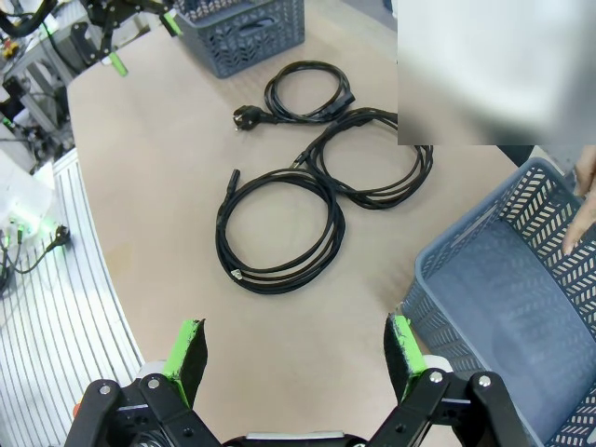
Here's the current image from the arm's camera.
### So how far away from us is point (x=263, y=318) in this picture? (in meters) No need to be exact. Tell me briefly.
Measured from the camera, point (x=263, y=318) is 0.39 meters away.

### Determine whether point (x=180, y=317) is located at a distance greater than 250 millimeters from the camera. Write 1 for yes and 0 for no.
1

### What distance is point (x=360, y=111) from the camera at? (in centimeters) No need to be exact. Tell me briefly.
The camera sees point (x=360, y=111) at a depth of 49 centimeters.

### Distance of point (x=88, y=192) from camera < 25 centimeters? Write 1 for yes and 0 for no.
0

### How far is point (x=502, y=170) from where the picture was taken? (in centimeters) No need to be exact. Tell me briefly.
Point (x=502, y=170) lies at roughly 44 centimeters from the camera.

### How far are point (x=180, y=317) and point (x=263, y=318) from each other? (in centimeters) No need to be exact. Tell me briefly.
The 3D distance between point (x=180, y=317) and point (x=263, y=318) comes to 11 centimeters.

